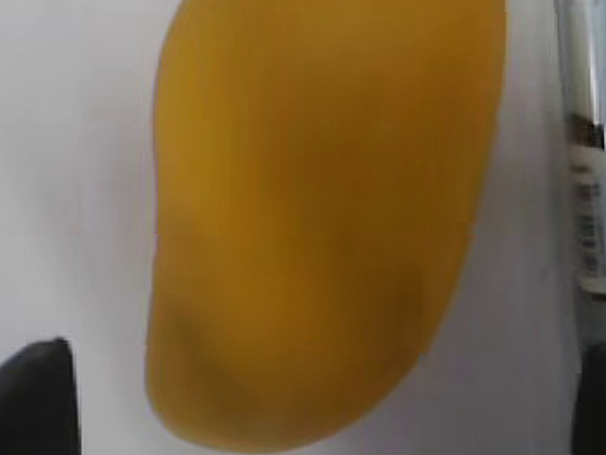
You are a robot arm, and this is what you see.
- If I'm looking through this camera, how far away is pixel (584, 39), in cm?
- 18.3 centimeters
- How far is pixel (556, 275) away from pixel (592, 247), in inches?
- 0.5 inches
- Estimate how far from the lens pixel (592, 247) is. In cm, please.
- 19.2 centimeters
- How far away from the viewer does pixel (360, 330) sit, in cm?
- 15.6 centimeters
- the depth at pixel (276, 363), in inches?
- 6.1 inches
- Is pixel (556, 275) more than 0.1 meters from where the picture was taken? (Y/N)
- Y
